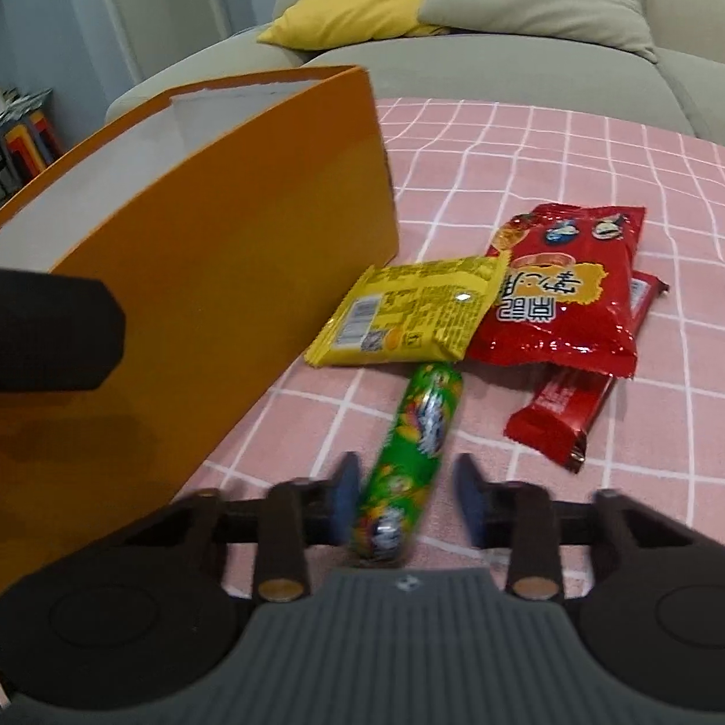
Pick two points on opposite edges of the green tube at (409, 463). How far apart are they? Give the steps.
Real span: about 2.2 cm
Opposite edges: (379, 452), (436, 474)
Span in pixels = sqrt((436 - 379)^2 + (474 - 452)^2) = 61 px
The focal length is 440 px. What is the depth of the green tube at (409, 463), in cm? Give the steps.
Distance from the camera = focal length * real span / span in pixels = 440 * 2.2 / 61 = 15.9 cm
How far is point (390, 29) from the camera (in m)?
0.668
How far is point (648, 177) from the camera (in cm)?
28.4
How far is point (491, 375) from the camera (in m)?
0.194
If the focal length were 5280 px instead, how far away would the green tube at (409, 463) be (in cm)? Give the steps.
Distance from the camera = focal length * real span / span in pixels = 5280 * 2.2 / 61 = 190.4 cm
